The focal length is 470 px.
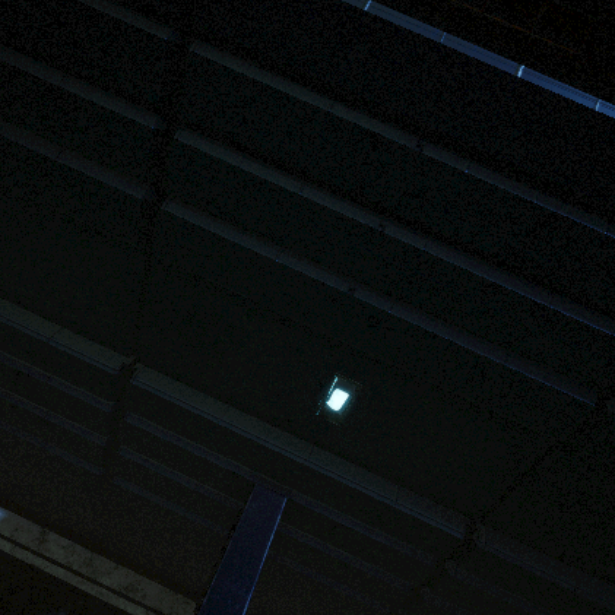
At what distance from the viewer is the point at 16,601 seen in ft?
32.8

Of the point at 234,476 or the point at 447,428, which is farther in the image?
the point at 234,476

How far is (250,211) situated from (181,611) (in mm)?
9578

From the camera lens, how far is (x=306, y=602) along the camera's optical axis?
9.99m

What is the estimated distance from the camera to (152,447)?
8334 mm

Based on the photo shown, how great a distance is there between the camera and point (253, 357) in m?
6.90

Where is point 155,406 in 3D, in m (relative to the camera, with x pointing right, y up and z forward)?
(-2.43, -1.58, 7.75)

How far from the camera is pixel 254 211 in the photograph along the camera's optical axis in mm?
5412

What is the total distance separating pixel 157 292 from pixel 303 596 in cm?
714

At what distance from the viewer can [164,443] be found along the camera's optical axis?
818 centimetres

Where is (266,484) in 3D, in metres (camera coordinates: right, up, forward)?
(-0.67, -2.93, 8.05)

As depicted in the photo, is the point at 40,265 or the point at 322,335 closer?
the point at 322,335

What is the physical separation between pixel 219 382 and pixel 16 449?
514cm

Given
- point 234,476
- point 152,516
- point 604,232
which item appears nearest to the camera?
point 604,232

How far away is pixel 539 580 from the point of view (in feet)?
24.1

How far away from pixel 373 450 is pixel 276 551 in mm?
3268

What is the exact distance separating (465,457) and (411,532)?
175 centimetres

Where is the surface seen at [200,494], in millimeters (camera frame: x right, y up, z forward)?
(-1886, -3317, 8661)

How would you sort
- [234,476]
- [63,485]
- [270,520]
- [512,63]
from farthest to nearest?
[63,485] → [234,476] → [270,520] → [512,63]

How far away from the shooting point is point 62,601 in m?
10.2

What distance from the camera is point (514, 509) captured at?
7016 millimetres

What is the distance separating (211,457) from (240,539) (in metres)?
1.41

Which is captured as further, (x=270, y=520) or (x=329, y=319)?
(x=270, y=520)
